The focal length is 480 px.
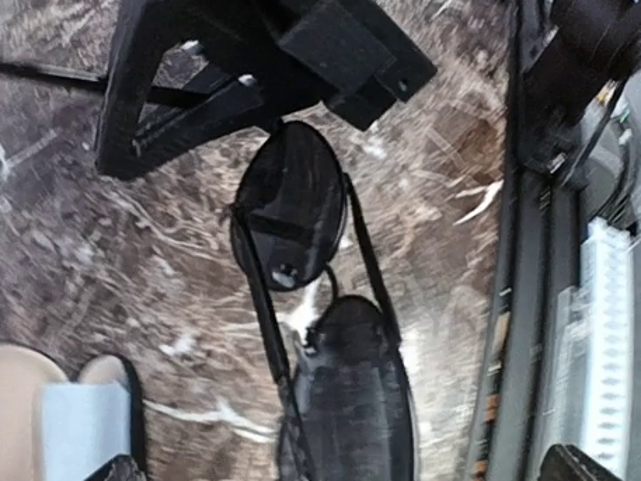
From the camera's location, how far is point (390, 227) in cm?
30.8

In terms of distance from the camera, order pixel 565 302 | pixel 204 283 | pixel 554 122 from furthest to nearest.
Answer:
pixel 554 122 → pixel 565 302 → pixel 204 283

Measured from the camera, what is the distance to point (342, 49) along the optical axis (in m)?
0.10

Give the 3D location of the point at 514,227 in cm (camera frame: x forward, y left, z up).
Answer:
(32.9, -14.0, 0.9)

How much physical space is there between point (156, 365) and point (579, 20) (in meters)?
0.36

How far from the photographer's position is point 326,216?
0.476ft

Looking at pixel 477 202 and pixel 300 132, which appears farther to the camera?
pixel 477 202

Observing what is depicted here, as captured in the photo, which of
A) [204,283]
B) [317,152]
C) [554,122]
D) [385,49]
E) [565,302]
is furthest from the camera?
[554,122]

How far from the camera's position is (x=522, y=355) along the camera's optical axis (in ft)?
0.94

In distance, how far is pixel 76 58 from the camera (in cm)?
32.1

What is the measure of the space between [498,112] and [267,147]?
0.936 feet

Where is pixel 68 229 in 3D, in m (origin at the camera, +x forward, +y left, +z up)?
(0.263, 0.152, 0.006)

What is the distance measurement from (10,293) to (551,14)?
0.42 m

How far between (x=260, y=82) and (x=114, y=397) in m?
0.17

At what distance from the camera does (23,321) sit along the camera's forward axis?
23.4cm

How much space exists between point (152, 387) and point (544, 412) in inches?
9.24

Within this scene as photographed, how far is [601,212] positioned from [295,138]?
315 mm

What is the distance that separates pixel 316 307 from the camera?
0.28 m

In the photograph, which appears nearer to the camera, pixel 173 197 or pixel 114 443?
pixel 114 443

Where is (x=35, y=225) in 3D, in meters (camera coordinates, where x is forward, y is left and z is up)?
(0.260, 0.175, 0.009)

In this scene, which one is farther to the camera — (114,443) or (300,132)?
(114,443)

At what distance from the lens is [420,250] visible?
1.002ft

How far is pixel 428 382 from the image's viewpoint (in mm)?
268
